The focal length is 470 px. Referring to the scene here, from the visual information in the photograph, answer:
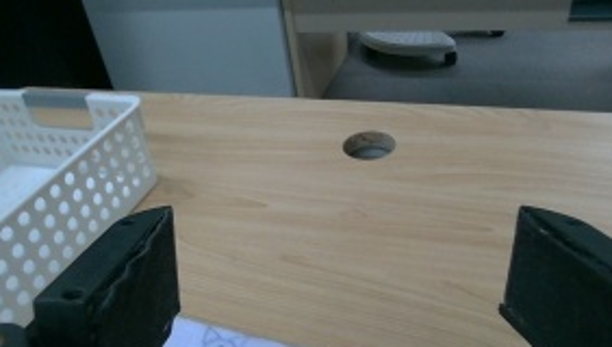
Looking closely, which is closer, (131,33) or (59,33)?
(59,33)

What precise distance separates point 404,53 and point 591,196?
1612 millimetres

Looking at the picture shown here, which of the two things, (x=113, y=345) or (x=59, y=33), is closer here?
(x=113, y=345)

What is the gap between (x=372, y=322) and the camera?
0.932ft

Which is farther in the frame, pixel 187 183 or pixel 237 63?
pixel 237 63

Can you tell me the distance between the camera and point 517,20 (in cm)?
128.8

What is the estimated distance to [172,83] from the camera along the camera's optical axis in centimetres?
172.4

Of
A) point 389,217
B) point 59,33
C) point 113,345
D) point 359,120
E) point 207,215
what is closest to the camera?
point 113,345

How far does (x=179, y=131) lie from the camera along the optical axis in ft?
1.705

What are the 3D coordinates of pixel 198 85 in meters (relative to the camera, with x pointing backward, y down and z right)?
(-1.695, -0.310, -0.381)

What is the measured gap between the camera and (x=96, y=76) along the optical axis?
4.856ft

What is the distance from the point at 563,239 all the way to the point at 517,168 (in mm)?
333

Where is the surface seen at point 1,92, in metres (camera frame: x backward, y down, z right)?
(-0.460, -0.079, -0.297)

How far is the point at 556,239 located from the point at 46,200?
1.052ft

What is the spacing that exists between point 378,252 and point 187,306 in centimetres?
13.7

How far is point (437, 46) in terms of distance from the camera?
1.824 m

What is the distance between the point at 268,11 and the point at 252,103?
3.302 feet

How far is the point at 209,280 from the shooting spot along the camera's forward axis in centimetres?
33.1

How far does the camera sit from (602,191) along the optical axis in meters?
0.351

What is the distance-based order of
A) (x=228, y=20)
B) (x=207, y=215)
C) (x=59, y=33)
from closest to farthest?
1. (x=207, y=215)
2. (x=59, y=33)
3. (x=228, y=20)

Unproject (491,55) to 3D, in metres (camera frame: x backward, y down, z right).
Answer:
(-1.882, -0.462, 0.728)

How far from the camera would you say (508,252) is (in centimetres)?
31.5

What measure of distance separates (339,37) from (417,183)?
1.648m
